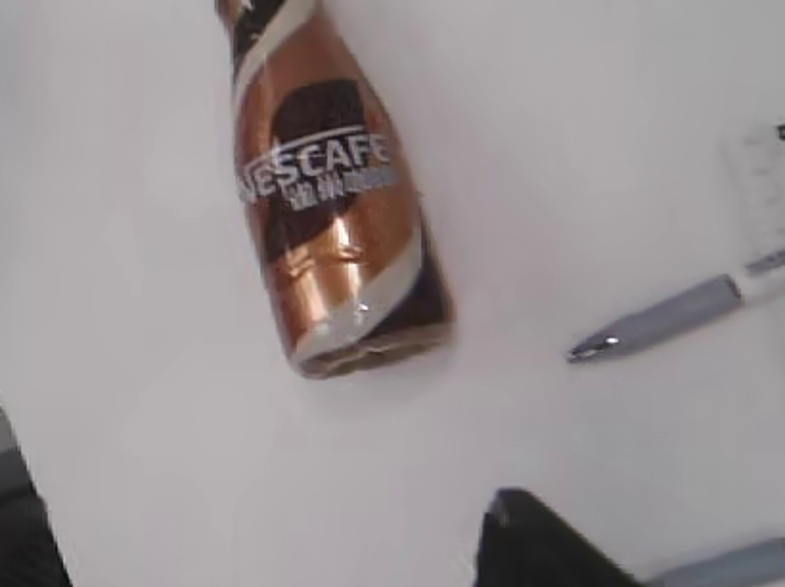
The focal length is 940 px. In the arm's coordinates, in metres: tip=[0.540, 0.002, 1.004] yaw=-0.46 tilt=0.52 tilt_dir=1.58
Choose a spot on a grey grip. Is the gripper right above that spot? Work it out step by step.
Grey grip: pixel (757, 565)
Going straight down, the gripper lands at: (407, 414)
Gap right in the picture ≈ 0.109 m
Gap up in the picture ≈ -0.046 m
Picture right, in the arm's axes = (cos(yaw), sin(yaw)) = (cos(-0.46), sin(-0.46)) = (0.896, -0.444)
Picture up, in the arm's axes = (-sin(yaw), cos(yaw)) = (0.444, 0.896)
Move = gap right × picture right + gap up × picture up = 0.109 × (0.896, -0.444) + (-0.046) × (0.444, 0.896) = (0.077, -0.090) m
New position = tip + move = (0.540, 0.002) + (0.077, -0.090) = (0.617, -0.088) m
Length of the move = √(0.077² + (-0.090)²) = 0.118 m
Lined up (within 0.02 m)? 0.118 ≥ 0.02, so no
